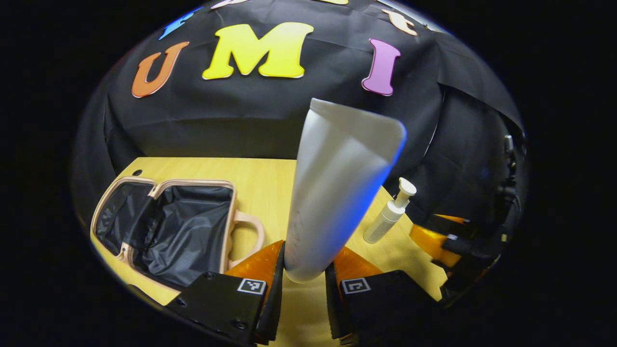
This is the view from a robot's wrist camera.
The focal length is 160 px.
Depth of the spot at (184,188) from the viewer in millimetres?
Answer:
292mm
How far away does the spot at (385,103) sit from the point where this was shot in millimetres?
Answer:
513mm
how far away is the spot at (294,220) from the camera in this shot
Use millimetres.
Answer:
80mm
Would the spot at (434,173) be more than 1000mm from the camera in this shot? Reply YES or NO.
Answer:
NO
